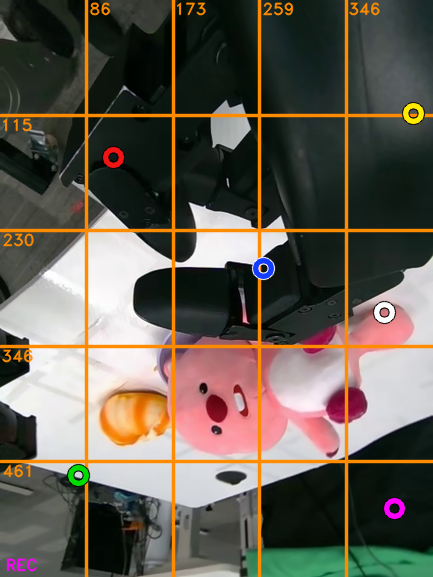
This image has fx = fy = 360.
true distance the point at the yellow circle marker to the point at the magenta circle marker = 889 millimetres.
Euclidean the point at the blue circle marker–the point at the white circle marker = 255 millimetres.
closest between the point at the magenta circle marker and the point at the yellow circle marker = The point at the yellow circle marker.
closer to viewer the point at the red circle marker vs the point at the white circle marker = The point at the red circle marker.
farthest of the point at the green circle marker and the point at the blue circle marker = The point at the green circle marker.
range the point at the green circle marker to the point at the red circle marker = 737 millimetres.
